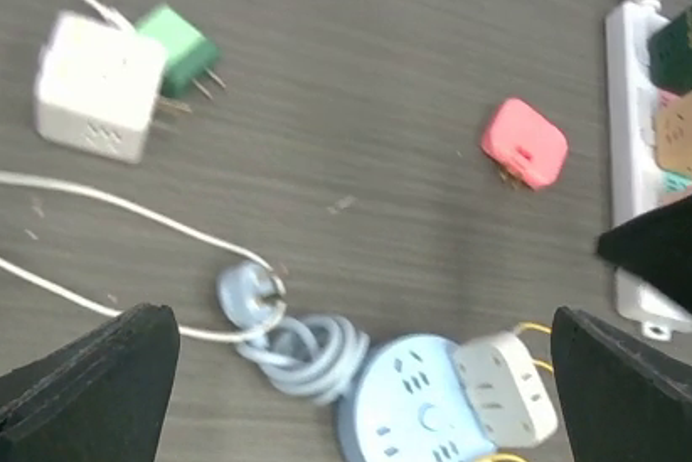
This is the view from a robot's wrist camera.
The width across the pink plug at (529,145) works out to 67 mm.
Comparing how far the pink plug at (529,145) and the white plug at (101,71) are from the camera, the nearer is the white plug.
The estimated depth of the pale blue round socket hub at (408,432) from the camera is 388 mm.
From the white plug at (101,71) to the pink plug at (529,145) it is 315 mm.
